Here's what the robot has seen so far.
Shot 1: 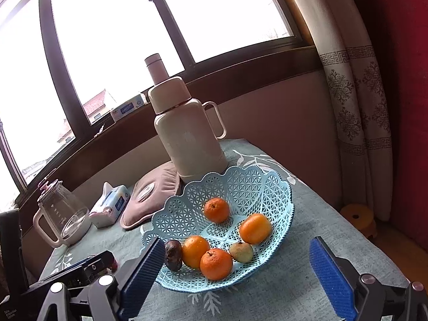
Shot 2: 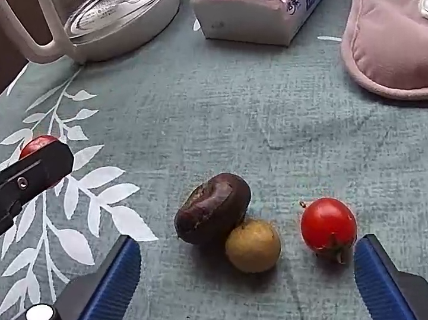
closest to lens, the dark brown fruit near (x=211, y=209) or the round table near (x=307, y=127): dark brown fruit
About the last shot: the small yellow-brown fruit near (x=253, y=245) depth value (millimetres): 161
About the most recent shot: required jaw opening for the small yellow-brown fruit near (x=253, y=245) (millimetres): 26
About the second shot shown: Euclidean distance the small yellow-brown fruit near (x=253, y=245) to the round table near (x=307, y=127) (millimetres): 88
